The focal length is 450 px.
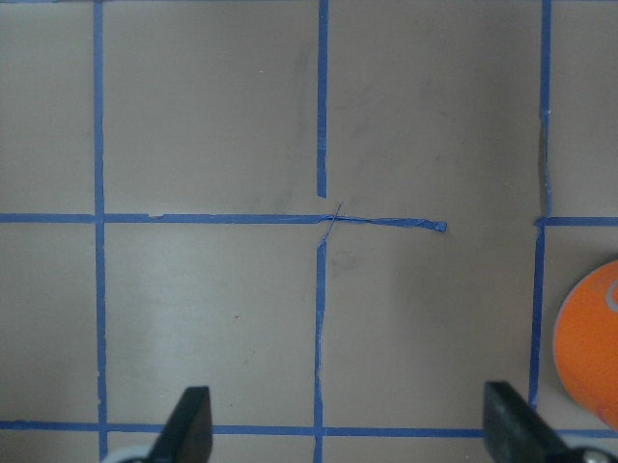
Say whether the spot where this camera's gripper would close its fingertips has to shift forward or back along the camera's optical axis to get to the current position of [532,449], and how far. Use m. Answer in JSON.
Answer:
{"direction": "back", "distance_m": 0.047}

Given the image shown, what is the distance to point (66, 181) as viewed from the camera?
491 millimetres

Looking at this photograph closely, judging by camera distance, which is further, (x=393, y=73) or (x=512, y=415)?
(x=393, y=73)

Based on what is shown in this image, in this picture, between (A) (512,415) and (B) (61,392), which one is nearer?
(A) (512,415)

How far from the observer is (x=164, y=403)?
1.661 ft

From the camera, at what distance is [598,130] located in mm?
476

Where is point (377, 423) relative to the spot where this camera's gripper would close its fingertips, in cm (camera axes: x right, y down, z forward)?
(6.3, 15.7, 34.2)

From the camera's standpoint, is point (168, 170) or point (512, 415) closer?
point (512, 415)

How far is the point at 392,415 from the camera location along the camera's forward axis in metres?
0.502

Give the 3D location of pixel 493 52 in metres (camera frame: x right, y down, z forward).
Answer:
(0.194, -0.191, 0.473)

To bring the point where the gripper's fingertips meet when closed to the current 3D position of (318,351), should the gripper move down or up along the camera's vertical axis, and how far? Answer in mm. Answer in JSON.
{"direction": "down", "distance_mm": 74}

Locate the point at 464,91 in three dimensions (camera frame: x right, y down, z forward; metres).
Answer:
(0.164, -0.151, 0.477)

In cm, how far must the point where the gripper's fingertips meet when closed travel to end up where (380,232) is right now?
33.9

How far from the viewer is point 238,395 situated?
50.4 cm

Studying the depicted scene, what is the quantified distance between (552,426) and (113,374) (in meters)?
0.497

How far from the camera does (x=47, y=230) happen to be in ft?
1.625

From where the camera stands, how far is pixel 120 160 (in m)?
0.489

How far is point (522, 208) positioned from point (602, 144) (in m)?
0.108

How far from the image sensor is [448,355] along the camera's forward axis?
1.627 ft

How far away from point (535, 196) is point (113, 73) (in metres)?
0.473

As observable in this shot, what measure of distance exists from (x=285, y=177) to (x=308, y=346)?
0.189 metres

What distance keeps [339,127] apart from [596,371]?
1.113 ft

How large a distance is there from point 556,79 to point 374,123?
0.198 meters

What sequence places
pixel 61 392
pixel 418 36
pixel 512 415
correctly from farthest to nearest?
pixel 61 392
pixel 418 36
pixel 512 415

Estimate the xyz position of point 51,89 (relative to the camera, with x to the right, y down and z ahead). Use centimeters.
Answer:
(-28.1, -15.6, 48.5)

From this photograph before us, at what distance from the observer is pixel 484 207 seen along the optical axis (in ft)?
1.589

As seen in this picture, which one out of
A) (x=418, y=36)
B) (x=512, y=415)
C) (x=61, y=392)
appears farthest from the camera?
(x=61, y=392)
